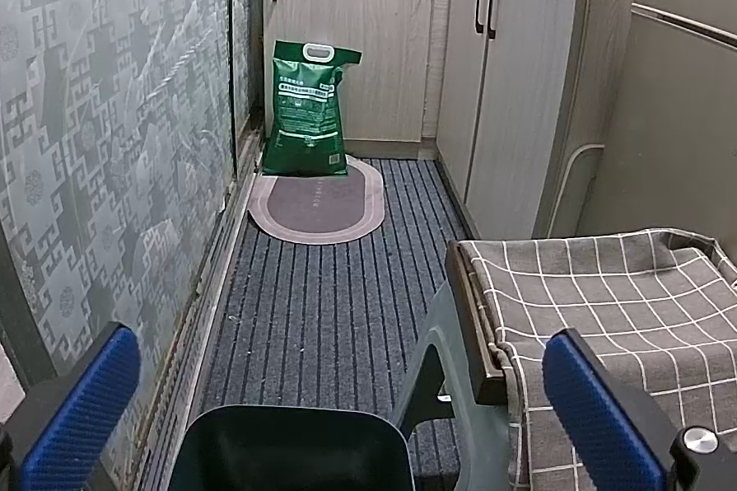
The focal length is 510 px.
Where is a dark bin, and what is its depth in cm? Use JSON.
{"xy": [257, 475], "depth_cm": 52.0}
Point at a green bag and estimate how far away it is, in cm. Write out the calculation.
Pixel: (307, 144)
Opposite edges: (304, 176), (318, 44)
Apparent size = sqrt((318 - 304)^2 + (176 - 44)^2) = 133 px
Real size ≈ 42.4 cm
Depth = focal length * real size / apparent size = 510 * 42.4 / 133 = 162.6 cm
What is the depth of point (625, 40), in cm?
68.5
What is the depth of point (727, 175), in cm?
43.4
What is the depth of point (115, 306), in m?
0.527
